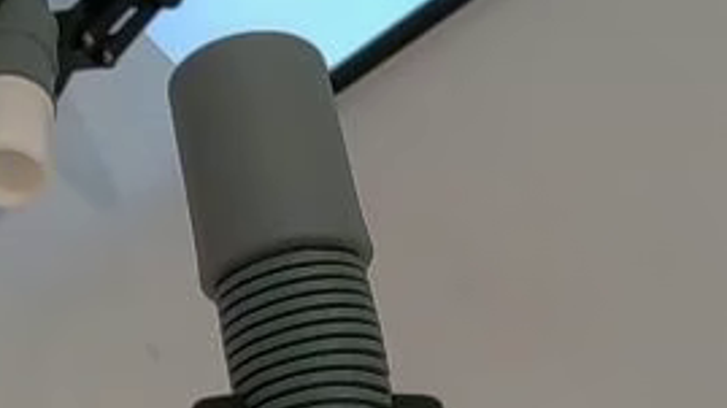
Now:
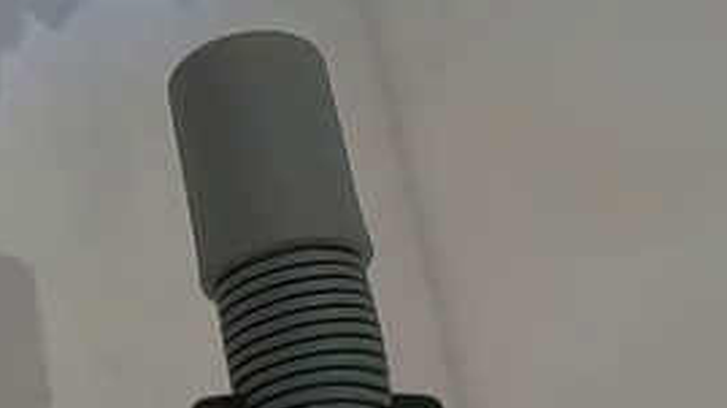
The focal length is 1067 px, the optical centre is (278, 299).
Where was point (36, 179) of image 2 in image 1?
out of view
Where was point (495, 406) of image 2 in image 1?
out of view
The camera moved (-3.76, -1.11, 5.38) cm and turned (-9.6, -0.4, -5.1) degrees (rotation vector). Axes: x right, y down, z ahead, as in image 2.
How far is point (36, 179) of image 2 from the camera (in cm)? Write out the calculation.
Match in image 1: out of view, so can't triangulate
Estimated depth ≈ 36.0 cm
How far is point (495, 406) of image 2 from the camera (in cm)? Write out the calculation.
Match in image 1: out of view, so can't triangulate
Estimated depth ≈ 74.7 cm
